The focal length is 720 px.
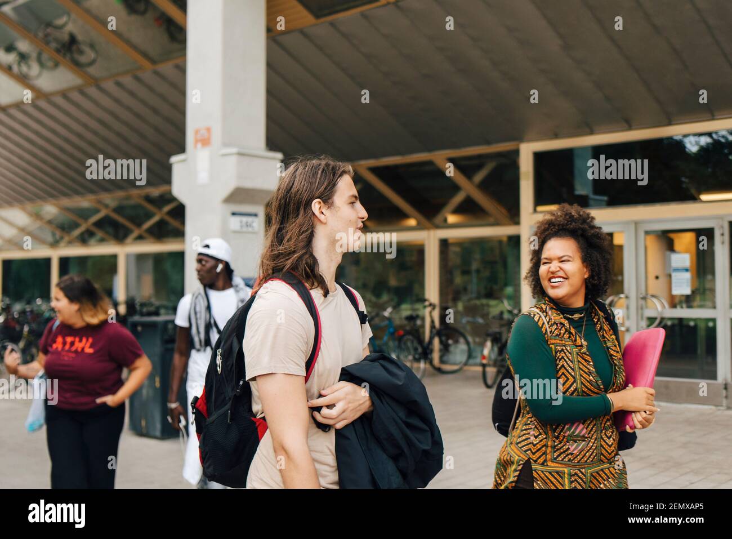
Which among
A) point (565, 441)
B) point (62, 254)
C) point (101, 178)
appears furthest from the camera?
point (62, 254)

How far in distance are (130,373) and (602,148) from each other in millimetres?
7206

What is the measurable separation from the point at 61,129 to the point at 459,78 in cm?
791

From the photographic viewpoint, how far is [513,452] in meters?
2.59

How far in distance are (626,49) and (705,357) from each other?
3901 millimetres

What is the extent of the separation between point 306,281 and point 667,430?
6812 millimetres

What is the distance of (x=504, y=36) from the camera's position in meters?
8.23

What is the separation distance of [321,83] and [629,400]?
8084 mm

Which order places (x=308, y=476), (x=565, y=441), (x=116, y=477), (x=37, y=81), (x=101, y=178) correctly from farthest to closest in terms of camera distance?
(x=101, y=178) → (x=37, y=81) → (x=116, y=477) → (x=565, y=441) → (x=308, y=476)

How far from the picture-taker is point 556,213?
2848mm

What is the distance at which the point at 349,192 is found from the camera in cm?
199

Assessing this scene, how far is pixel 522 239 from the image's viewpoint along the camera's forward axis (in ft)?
35.7

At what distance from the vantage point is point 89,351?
166 inches

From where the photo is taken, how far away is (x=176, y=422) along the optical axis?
15.7 feet

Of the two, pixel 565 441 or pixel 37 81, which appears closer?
pixel 565 441

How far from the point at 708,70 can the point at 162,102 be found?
25.5 feet

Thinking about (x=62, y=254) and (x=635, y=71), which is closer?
(x=635, y=71)

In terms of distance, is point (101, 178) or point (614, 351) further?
point (101, 178)

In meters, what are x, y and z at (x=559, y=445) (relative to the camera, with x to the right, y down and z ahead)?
(0.68, 0.62, 2.51)

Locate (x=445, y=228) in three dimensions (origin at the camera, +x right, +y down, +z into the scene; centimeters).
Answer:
(140, -72, 1260)

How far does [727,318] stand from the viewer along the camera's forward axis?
8719 millimetres

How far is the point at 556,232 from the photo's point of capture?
2777 millimetres

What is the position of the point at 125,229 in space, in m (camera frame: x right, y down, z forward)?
(-5.50, -0.91, 16.41)
